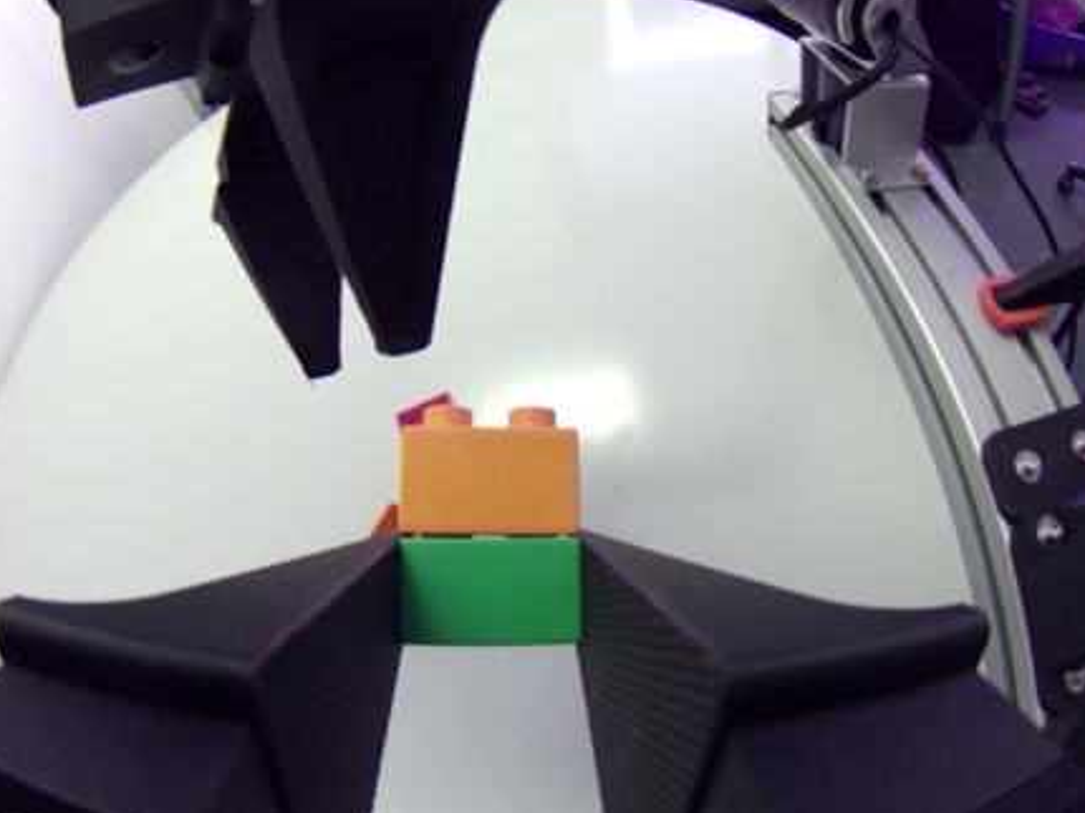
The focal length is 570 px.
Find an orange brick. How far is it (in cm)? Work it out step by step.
Pixel: (490, 473)
Edge pixels: (399, 469), (576, 469)
Span in the image = 576 - 399 = 177 px
Physical span ~ 3.2 cm
Depth = focal length * physical span / span in the image = 570 * 3.2 / 177 = 10.3 cm
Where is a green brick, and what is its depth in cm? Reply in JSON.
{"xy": [490, 589], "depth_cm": 9.8}
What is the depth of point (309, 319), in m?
0.178
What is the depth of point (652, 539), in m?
0.236
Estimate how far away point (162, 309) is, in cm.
46.5
